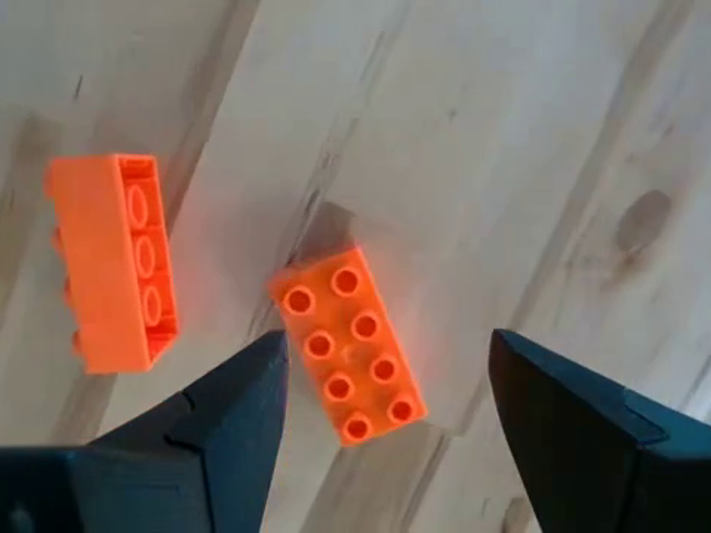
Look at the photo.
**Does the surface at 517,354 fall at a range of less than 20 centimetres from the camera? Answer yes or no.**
Yes

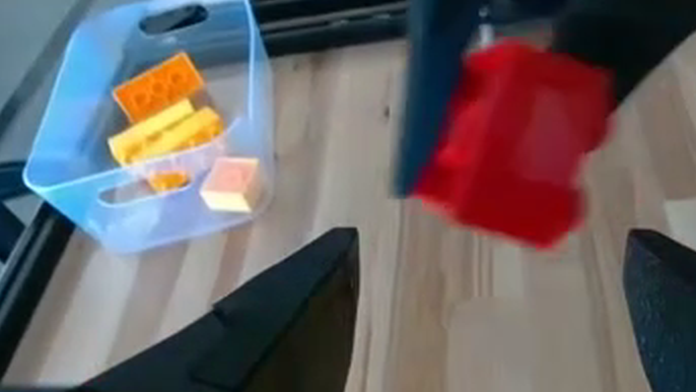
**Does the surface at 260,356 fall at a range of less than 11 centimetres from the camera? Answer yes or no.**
Yes

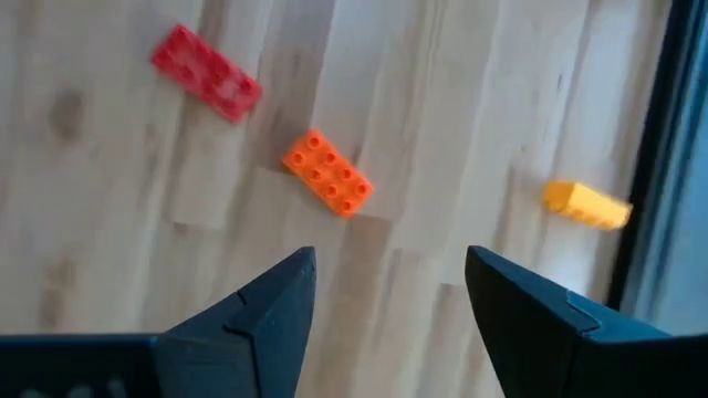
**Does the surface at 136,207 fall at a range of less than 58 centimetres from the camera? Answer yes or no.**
Yes

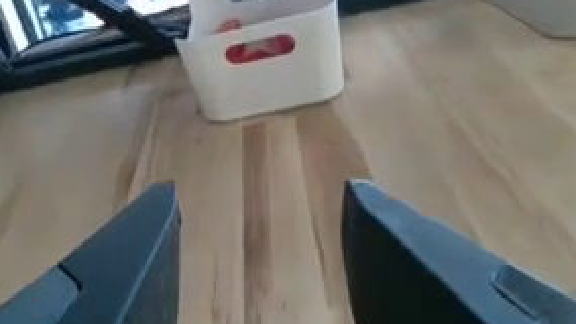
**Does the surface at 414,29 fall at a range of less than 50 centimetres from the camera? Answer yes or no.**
No

